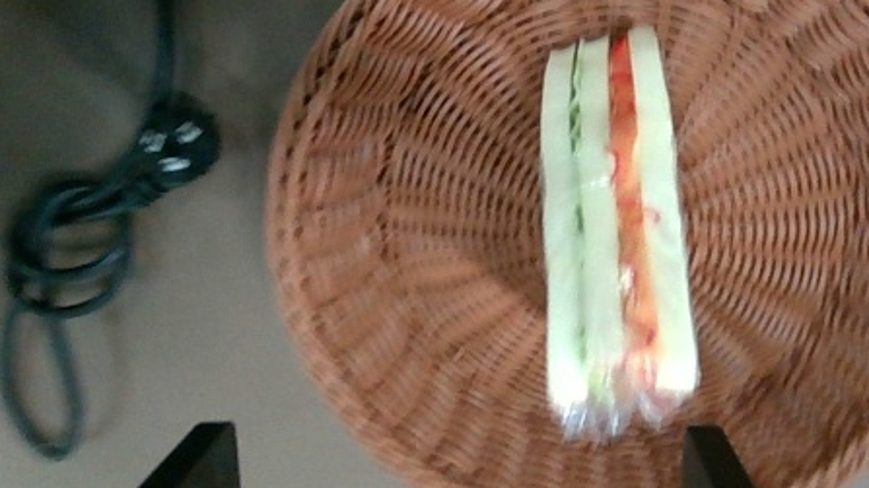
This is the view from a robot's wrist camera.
> To get closer to the sandwich at column 615, row 230, which way should the gripper slide sideways in the camera's view, left or right?
Right
> Is the pixel column number of the sandwich at column 615, row 230 higher than that of the image's centre column?
Yes
